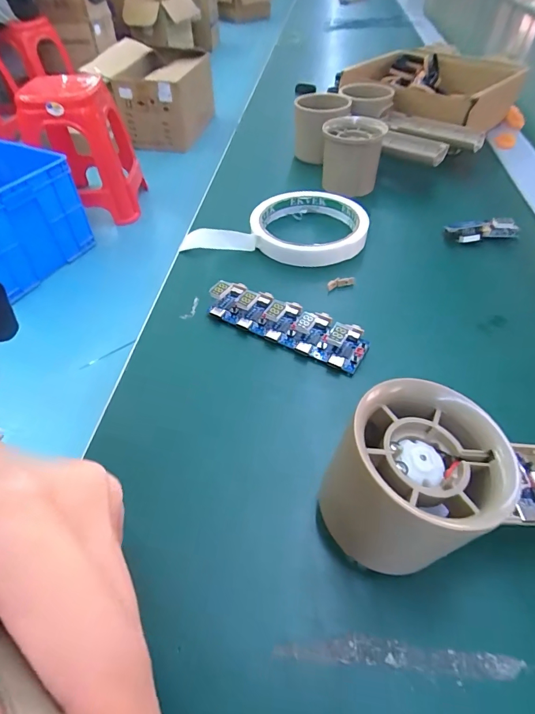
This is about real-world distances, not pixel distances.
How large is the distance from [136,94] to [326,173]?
70.49 inches

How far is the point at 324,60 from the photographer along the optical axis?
787mm

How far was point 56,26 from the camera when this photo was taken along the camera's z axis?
193.6 cm

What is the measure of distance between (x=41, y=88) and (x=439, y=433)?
76.62 inches

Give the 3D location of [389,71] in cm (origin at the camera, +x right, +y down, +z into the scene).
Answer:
(15.2, -35.5, 49.2)

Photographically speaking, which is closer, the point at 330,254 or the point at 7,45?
the point at 330,254

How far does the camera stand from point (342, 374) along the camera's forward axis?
236 mm

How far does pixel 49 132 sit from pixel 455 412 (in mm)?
1954

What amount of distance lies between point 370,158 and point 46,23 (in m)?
2.39

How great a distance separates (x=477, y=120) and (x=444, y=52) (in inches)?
4.54

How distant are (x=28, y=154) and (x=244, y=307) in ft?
4.55

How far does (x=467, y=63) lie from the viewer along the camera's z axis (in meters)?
0.48

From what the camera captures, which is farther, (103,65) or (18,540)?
(103,65)

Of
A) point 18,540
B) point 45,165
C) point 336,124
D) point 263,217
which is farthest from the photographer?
point 45,165

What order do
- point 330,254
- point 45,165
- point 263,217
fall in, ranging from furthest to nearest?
point 45,165
point 263,217
point 330,254

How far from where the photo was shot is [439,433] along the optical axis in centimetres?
15.1

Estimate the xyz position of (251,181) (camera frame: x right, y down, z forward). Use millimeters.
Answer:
(-46, -504, 1137)

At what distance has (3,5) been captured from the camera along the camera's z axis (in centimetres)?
178.0

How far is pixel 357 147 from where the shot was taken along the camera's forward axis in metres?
0.34

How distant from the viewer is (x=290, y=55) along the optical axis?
0.81 meters

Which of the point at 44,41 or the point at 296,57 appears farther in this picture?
the point at 44,41

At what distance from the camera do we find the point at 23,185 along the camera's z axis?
1.22m

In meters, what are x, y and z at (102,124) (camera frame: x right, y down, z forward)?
(-0.569, -0.800, 1.366)
